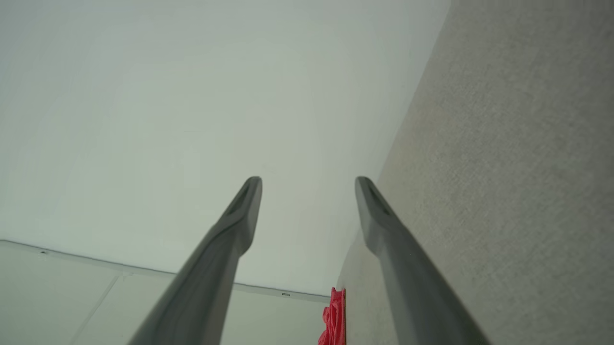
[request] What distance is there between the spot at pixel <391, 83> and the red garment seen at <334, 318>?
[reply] Measured in 3D, the distance from the spot at pixel <391, 83> to the red garment seen at <334, 318> is 56.7 centimetres.
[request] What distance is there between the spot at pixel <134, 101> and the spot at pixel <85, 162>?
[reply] Measured in 3D, the distance from the spot at pixel <134, 101> to the spot at pixel <85, 162> is 35.3 centimetres.
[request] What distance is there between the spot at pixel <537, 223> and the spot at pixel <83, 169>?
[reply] Measured in 3D, the distance from the spot at pixel <537, 223> to the spot at pixel <83, 169> is 113.4 centimetres.
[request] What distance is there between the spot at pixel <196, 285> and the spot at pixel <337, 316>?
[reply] Measured in 3D, the distance from the spot at pixel <196, 285> to the spot at pixel <337, 316> is 56.4 centimetres.
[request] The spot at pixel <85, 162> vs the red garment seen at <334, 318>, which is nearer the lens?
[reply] Comparing how far the spot at pixel <85, 162> and the red garment seen at <334, 318> are from the camera, the nearer is the red garment seen at <334, 318>.
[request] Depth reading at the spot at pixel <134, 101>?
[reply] The distance between the camera and the spot at pixel <134, 101> comes out to 62.9 centimetres.
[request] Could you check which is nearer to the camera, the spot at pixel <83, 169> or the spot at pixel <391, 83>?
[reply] In this photo, of the spot at pixel <83, 169> and the spot at pixel <391, 83>, the one closer to the camera is the spot at pixel <391, 83>.
